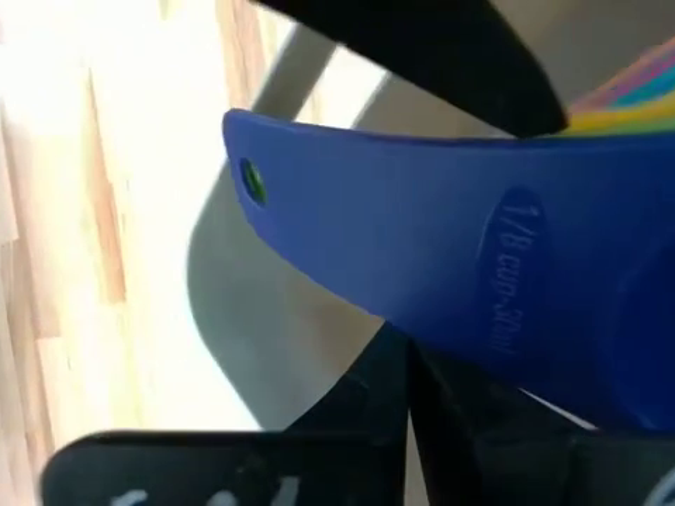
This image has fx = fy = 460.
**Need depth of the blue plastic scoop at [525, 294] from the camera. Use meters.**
0.079 meters.

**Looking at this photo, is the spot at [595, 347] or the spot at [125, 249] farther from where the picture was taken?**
The spot at [125, 249], by depth.

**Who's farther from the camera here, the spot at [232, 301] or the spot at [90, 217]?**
the spot at [90, 217]

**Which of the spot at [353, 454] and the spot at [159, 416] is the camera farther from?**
The spot at [159, 416] is more distant.

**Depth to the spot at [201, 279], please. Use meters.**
The spot at [201, 279] sits about 0.247 meters away.

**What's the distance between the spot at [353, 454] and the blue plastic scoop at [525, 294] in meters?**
Approximately 0.055 meters.

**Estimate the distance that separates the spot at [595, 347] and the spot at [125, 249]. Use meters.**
Around 0.273 meters, point to point.

